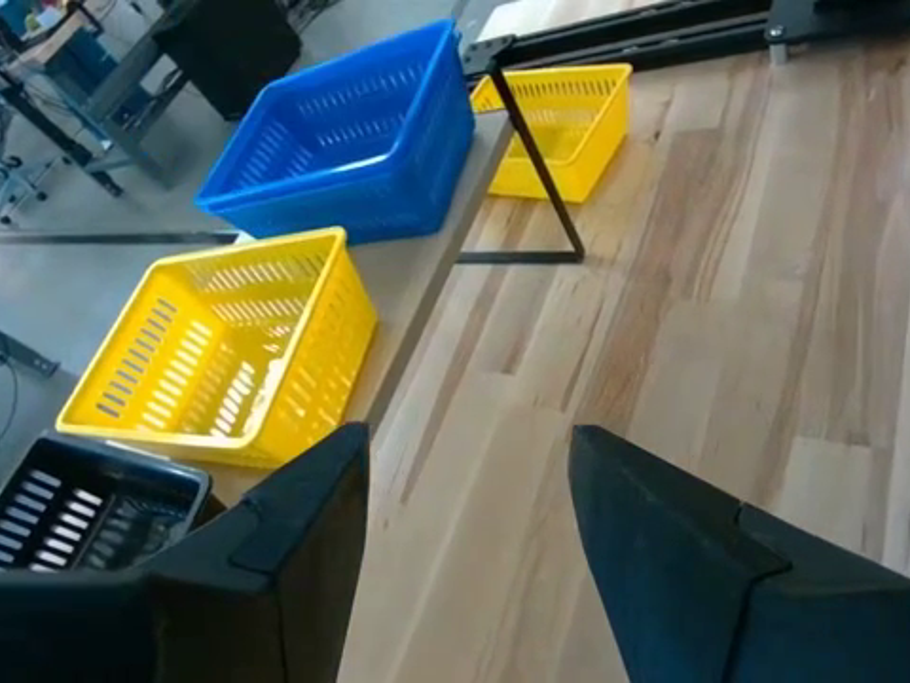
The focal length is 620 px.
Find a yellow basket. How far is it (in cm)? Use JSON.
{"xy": [217, 386], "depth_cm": 38.7}
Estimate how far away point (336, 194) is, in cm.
32.2
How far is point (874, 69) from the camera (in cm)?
45.6
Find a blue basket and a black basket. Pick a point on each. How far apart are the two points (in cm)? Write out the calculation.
Blue basket: pixel (364, 122), depth: about 40.8 cm
Black basket: pixel (99, 503), depth: about 34.9 cm
Gap across the image: about 28.0 cm
Depth gap = 40.8 - 34.9 = 5.9 cm
Straight-line distance = sqrt(gap across the image^2 + depth gap^2) = sqrt(28.0^2 + 5.9^2) = 28.6 cm
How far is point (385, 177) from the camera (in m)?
0.298
